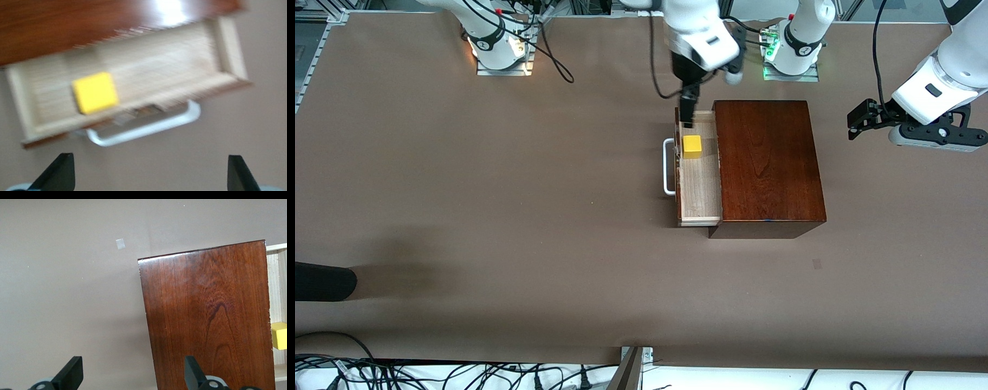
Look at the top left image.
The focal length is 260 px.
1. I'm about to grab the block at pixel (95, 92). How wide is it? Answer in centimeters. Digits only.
6.0
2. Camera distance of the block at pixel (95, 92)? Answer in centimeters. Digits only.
39.1
